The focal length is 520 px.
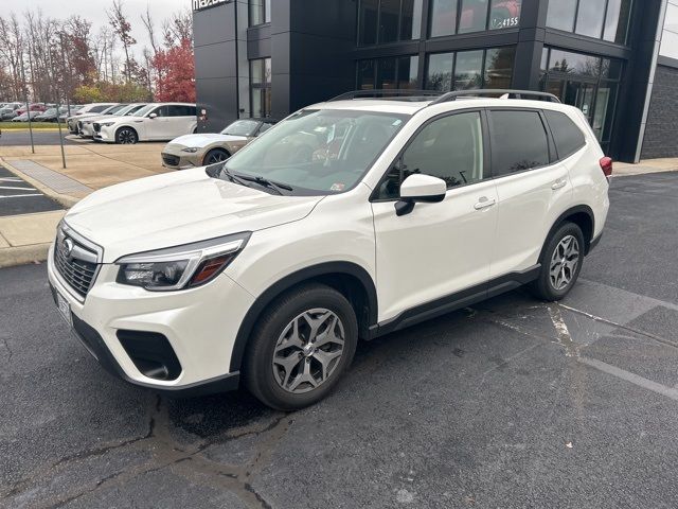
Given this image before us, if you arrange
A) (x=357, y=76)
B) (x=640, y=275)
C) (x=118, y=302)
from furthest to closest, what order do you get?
1. (x=357, y=76)
2. (x=640, y=275)
3. (x=118, y=302)

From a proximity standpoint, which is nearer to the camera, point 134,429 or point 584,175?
point 134,429

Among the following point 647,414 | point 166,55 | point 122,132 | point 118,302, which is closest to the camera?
point 118,302

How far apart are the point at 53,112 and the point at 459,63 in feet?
129

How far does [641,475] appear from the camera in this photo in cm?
259

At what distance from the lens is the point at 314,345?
3.04m

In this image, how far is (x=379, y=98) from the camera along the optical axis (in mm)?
4312

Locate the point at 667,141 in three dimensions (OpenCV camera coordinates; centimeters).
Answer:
(1292, -443, 2028)

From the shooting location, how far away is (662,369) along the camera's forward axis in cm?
369

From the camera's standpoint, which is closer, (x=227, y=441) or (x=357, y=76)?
(x=227, y=441)

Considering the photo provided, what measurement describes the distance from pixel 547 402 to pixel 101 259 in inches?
108

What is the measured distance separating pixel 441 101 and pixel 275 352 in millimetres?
2119

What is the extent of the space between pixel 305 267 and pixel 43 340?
92.7 inches

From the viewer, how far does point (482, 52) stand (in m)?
14.3

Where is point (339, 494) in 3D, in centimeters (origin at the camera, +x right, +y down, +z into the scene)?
(0, 113, 243)

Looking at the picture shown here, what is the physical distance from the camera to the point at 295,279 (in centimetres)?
281

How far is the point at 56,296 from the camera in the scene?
10.2 ft

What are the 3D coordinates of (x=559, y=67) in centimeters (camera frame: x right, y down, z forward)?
(635, -537, 1484)

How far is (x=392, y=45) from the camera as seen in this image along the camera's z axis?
649 inches

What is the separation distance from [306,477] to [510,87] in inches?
531

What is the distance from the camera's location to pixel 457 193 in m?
3.61

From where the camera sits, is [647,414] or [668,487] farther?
[647,414]

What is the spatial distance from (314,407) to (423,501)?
0.94 metres
